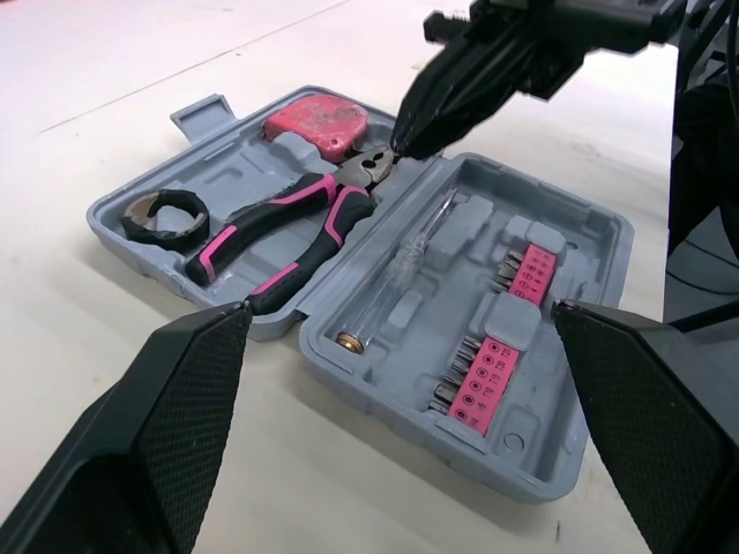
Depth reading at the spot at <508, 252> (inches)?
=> 10.0 inches
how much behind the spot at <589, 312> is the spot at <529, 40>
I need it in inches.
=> 3.6 inches
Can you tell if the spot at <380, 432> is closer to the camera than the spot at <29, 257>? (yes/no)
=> yes
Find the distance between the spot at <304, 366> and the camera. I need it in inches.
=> 7.9 inches
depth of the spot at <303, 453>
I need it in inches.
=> 6.9 inches
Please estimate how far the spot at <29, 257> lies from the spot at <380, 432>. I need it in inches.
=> 7.6 inches
